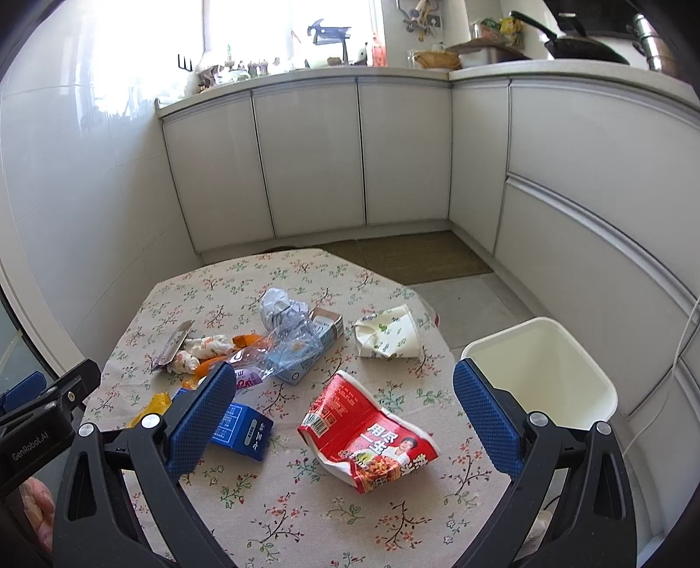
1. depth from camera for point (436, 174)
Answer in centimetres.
106.3 centimetres.
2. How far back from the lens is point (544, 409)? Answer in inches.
15.1 inches.
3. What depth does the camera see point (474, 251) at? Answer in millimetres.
1089 millimetres.
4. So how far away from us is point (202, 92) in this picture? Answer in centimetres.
72.8 centimetres.
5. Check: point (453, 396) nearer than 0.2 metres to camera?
No.
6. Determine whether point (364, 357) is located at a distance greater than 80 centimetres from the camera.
No.
